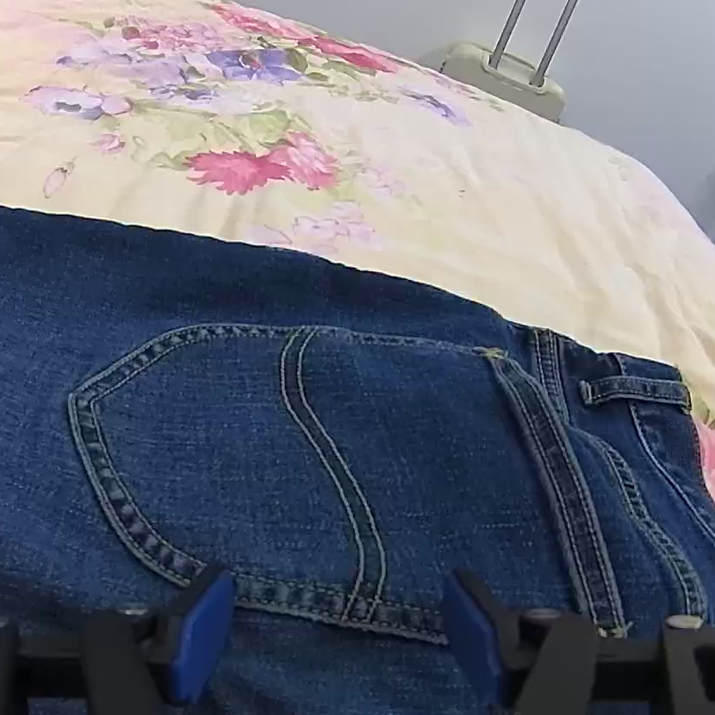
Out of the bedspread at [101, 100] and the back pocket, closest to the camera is the back pocket.
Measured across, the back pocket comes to 161 mm.
